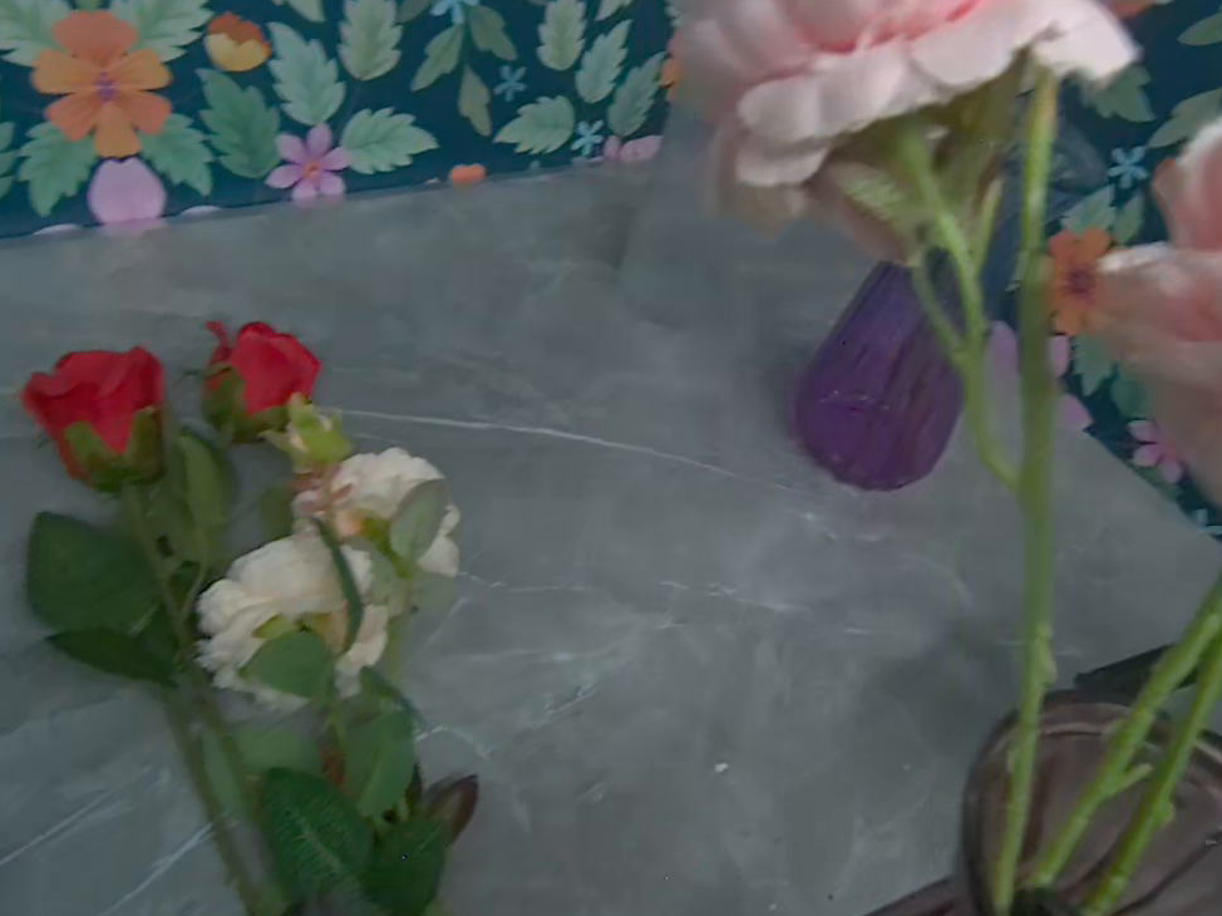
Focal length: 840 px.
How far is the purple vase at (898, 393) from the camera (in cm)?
55.8
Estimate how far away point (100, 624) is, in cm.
34.5
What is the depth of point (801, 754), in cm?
42.0
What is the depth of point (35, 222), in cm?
53.8
